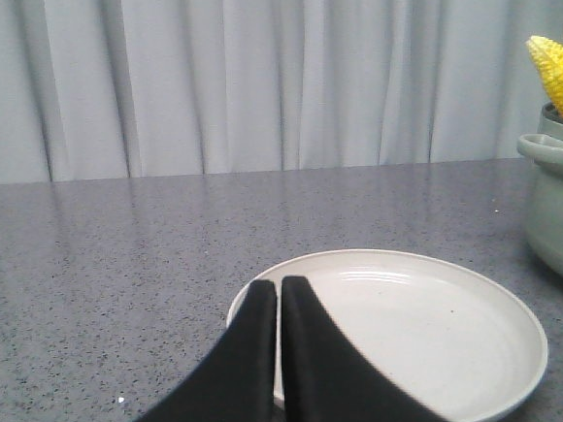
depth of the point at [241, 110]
The point at [241, 110] appears at a camera distance of 74.6 centimetres.
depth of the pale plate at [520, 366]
The pale plate at [520, 366] appears at a camera distance of 28.4 centimetres.
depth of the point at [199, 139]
The point at [199, 139] appears at a camera distance of 76.8 centimetres.
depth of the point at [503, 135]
The point at [503, 135] appears at a camera distance of 79.3 centimetres.
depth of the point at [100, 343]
The point at [100, 343] appears at a camera distance of 35.3 centimetres.
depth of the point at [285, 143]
The point at [285, 143] appears at a camera distance of 78.1 centimetres.
